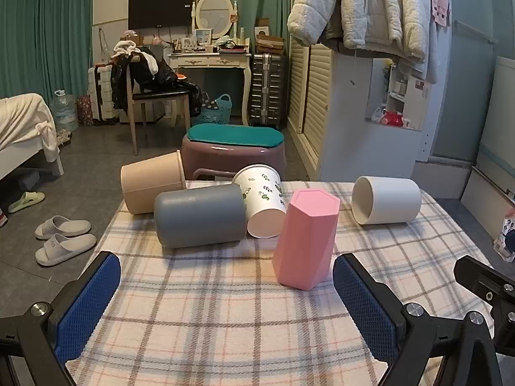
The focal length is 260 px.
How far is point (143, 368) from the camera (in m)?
0.172
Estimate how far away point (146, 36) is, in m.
2.420
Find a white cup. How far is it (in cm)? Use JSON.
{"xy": [387, 199], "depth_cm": 31.5}
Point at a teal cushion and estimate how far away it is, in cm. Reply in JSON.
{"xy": [235, 135], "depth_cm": 82.2}
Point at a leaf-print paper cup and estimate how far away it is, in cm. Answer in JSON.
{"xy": [263, 199], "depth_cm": 31.6}
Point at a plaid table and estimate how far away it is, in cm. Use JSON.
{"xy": [226, 318], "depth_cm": 22.5}
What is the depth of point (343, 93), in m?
1.094
